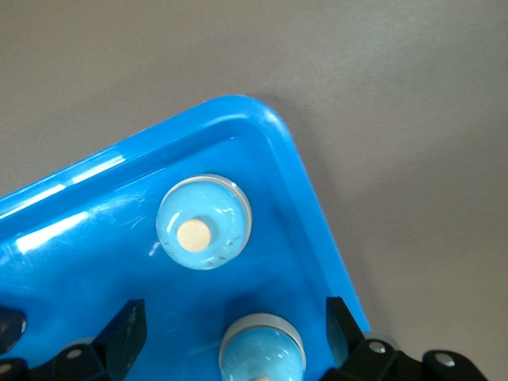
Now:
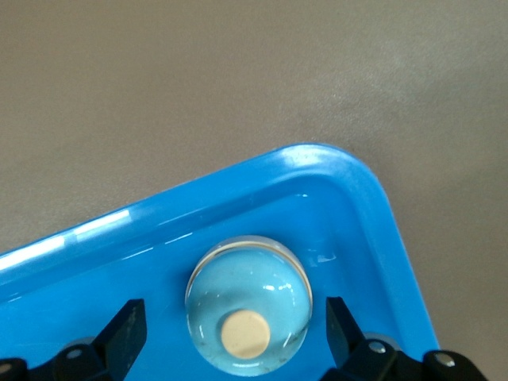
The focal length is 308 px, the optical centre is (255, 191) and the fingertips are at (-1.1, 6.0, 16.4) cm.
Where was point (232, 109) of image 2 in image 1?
[180, 71]
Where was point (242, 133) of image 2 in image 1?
[185, 89]
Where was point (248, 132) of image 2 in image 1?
[190, 88]
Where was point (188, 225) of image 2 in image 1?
[155, 162]
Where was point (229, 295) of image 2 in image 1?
[184, 210]
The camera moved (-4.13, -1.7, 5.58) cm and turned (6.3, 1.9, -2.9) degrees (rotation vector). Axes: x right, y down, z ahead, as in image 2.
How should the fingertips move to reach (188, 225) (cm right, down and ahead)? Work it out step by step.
Match in image 1: (155, 162)
Lens distortion: small
Corrected for the turn = (155, 162) rotated by (-6.3, -1.9, 2.9) degrees = (145, 190)
Disparity in x = 145 - 188 = -43 px
Pixels from centre = 145 - 255 = -110 px
Depth = (focal length * move right - pixels from centre * move ahead) / disparity = (308 * (-4.13) - (-110) * 5.58) / (-43) = (-1272.04 - (-613.8)) / (-43) = -658.24 / (-43) = 15.3 cm
Right of the camera = (x - centre x) * depth / focal length = (188 - 255) * 15.3 / 308 = -3.3 cm
Down from the camera = (y - centre y) * depth / focal length = (225 - 191) * 15.3 / 308 = 1.7 cm
Offset = (right, down, depth) - fingertips = (-3.3, 1.7, 15.3) - (-1.1, 6.0, 16.4) = (-2.2, -4.3, -1.1) cm
Between the fingers? no
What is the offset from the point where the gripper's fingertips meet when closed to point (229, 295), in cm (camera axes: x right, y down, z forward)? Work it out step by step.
Match in image 1: (184, 210)
Lens distortion: small
Corrected for the turn = (184, 210) rotated by (-6.3, -1.9, 2.9) degrees = (170, 241)
Disparity in x = 170 - 229 = -59 px
Pixels from centre = 170 - 255 = -85 px
Depth = (focal length * move right - pixels from centre * move ahead) / disparity = (308 * (-4.13) - (-85) * 5.58) / (-59) = (-1272.04 - (-474.3)) / (-59) = -797.74 / (-59) = 13.5 cm
Right of the camera = (x - centre x) * depth / focal length = (229 - 255) * 13.5 / 308 = -1.1 cm
Down from the camera = (y - centre y) * depth / focal length = (295 - 191) * 13.5 / 308 = 4.6 cm
Offset = (right, down, depth) - fingertips = (-1.1, 4.6, 13.5) - (-1.1, 6.0, 16.4) = (0.0, -1.4, -2.9) cm
Between the fingers? maybe
